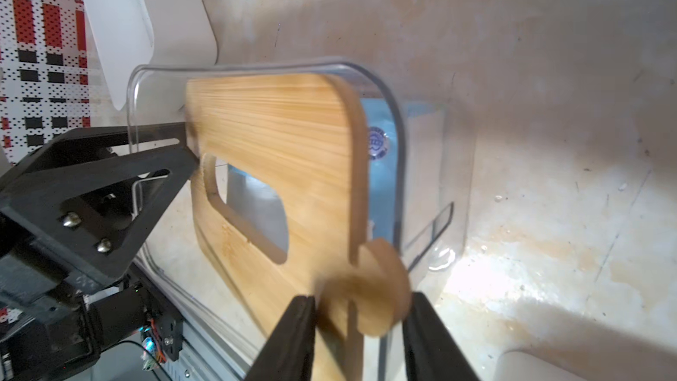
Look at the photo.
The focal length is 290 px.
* **the bamboo lid located at (279, 129) offset from the fingertips along pointing direction:** 3.5 cm
* **the bamboo lid located at (279, 129) offset left or right of the gripper:** left 2.9 cm
* **EE-frame vertical error the bamboo lid located at (279, 129):** up 4.7 cm
